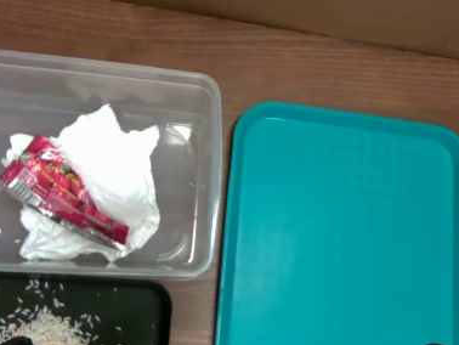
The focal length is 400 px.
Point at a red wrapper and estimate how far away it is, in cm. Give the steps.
Location: (39, 177)
Edges: (19, 157), (105, 243)
Span in pixels = sqrt((105 - 19)^2 + (243 - 157)^2) = 122 px
Real span: about 11.4 cm
Depth = focal length * real span / span in pixels = 400 * 11.4 / 122 = 37.4 cm
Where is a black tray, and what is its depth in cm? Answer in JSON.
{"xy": [131, 303], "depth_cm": 42.3}
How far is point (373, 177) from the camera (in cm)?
48.5
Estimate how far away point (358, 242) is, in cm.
47.2
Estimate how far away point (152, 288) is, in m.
0.428
